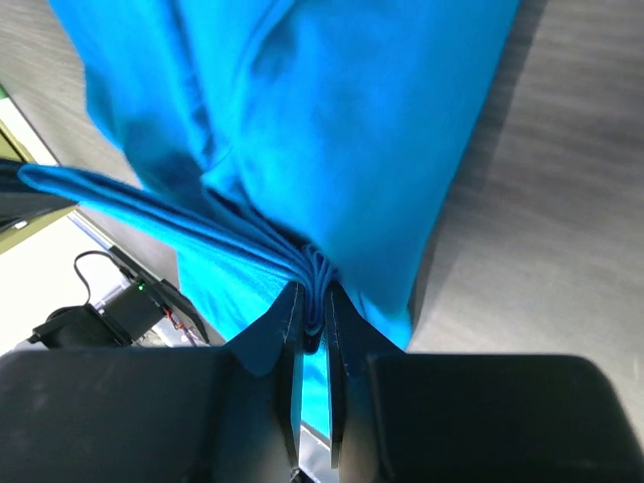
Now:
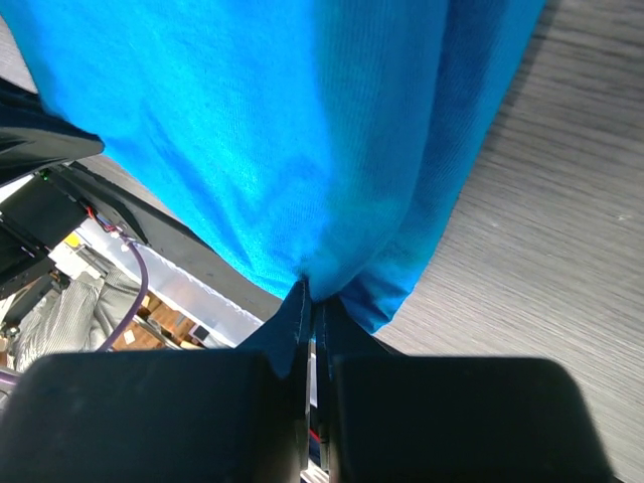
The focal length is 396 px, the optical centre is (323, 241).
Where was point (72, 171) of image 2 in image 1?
[161, 285]
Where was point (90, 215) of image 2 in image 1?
[167, 316]
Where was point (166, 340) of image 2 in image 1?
hidden
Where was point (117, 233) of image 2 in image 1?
[183, 331]
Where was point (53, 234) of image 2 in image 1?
[138, 330]
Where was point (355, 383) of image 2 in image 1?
on the gripper
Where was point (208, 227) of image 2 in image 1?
hidden
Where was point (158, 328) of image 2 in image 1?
hidden
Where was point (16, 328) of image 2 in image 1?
hidden
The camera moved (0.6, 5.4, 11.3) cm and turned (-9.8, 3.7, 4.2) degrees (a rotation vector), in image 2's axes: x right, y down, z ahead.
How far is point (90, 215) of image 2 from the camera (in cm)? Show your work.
In image 1: (167, 316)
Lens distortion: small
Corrected for the turn = (167, 316) rotated by (9.8, -3.7, -4.2) degrees = (144, 261)
Shift in x = 144 - 90 = 54 px
Pixels from centre = 144 - 323 = -179 px
Depth = (focal length · move right - pixels from centre · move ahead) / shift = (396 · 0.6 - (-179) · 11.3) / 54 = (237.6 - (-2022.7)) / 54 = 2260.3 / 54 = 41.9 cm
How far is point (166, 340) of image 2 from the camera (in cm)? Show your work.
In image 1: hidden, so can't triangulate
Estimated depth ≈ 381.7 cm
